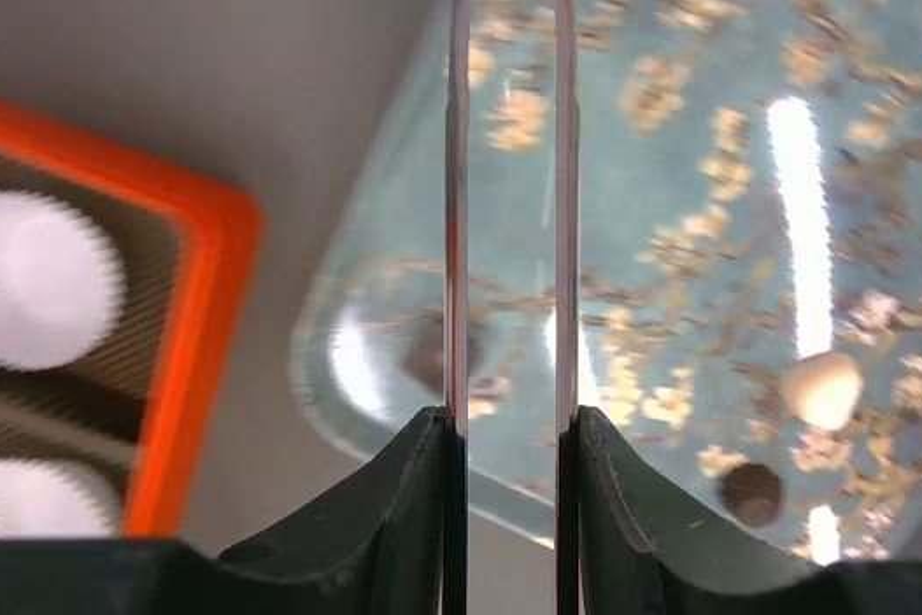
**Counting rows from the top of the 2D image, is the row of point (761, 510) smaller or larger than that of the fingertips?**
Larger

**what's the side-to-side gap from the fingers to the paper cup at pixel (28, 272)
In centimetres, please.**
Left 19.6cm

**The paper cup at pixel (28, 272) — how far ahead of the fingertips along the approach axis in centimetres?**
11.4cm

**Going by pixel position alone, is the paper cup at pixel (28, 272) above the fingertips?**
Yes

